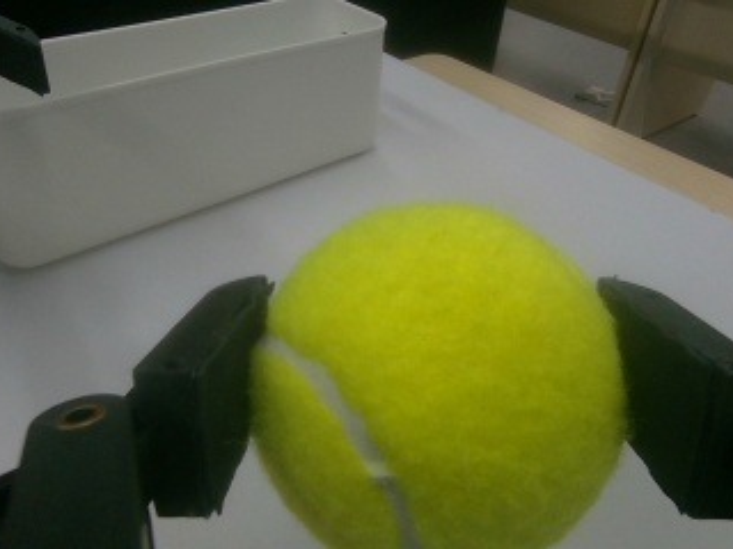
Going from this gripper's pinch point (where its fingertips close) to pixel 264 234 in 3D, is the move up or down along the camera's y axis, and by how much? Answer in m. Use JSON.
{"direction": "up", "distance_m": 0.032}

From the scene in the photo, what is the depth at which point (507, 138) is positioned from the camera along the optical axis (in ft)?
1.367

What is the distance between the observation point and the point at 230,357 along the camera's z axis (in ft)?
0.213

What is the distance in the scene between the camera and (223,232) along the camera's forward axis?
0.324 m

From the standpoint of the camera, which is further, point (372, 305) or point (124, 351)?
point (124, 351)

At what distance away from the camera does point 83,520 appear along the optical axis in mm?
44

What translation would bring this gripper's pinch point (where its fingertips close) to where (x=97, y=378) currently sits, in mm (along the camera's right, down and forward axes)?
(-142, 43, 130)

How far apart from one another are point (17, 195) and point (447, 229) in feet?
0.892

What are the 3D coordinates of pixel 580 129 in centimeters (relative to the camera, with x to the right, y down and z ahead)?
(21.0, -14.3, 47.9)

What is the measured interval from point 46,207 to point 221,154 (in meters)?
0.101

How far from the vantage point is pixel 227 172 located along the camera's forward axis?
0.330 m

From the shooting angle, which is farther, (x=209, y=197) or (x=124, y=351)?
(x=209, y=197)

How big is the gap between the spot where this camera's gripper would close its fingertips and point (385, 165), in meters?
0.286

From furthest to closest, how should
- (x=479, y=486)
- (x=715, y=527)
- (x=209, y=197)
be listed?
(x=209, y=197), (x=715, y=527), (x=479, y=486)

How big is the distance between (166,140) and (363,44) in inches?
5.62

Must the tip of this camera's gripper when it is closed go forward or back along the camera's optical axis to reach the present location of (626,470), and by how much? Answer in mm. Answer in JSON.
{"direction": "forward", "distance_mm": 92}

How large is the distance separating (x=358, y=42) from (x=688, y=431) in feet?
1.050

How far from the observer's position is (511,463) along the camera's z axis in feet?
0.208

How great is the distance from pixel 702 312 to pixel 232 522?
0.261 metres

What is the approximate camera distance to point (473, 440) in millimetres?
63

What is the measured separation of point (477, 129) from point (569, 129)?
0.372 ft

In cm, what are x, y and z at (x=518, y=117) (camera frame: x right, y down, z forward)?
(13.9, -14.3, 44.8)

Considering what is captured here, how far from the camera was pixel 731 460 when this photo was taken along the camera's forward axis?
65 millimetres

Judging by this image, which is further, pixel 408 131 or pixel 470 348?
pixel 408 131

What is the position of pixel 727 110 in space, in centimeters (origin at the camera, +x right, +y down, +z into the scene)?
(148.3, -67.4, 197.1)

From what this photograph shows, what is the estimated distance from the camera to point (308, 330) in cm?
6.9

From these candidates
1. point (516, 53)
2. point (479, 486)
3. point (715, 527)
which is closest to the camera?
point (479, 486)
